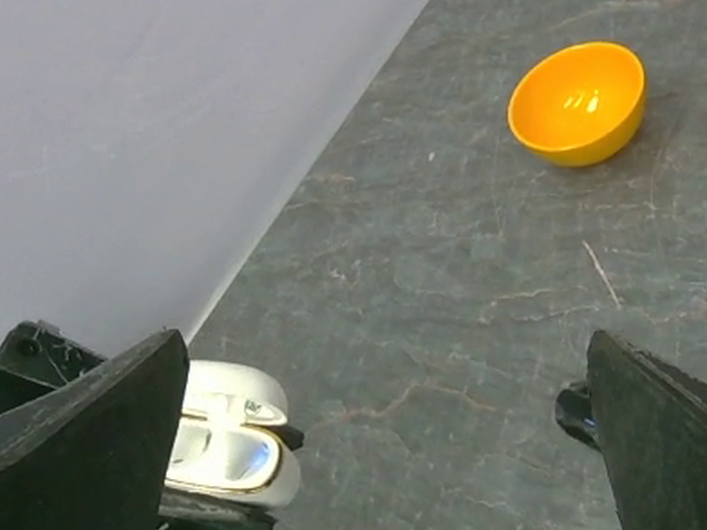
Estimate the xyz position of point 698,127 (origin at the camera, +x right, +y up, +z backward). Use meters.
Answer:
(0.275, 0.109, -0.542)

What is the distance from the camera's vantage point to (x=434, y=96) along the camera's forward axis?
2.426ft

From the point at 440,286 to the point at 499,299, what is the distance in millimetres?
60

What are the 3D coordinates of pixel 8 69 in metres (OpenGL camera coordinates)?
(-0.307, 0.174, -0.641)

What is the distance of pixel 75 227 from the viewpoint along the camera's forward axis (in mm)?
722

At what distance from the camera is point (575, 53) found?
0.577 metres

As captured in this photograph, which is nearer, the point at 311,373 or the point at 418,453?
the point at 418,453

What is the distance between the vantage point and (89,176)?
0.716 metres

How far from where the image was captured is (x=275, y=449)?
23.1 centimetres

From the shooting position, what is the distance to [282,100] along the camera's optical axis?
83.4 centimetres

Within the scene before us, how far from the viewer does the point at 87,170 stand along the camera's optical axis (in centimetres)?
71.3

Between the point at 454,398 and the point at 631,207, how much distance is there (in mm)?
203

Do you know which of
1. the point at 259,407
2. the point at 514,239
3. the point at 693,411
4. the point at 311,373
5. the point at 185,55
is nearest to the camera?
the point at 693,411

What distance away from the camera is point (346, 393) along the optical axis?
60.3 cm

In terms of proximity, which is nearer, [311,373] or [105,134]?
[311,373]

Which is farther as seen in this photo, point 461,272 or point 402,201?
point 402,201

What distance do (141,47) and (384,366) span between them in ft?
1.314

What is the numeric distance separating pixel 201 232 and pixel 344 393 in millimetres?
305

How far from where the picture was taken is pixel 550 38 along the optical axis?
0.688m

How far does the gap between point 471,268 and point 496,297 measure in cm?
4.0

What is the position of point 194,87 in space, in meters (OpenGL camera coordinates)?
(-0.169, 0.189, -0.759)

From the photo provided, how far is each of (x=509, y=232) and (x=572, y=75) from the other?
143mm

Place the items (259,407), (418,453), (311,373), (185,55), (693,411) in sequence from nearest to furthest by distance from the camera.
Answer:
(693,411), (259,407), (418,453), (311,373), (185,55)
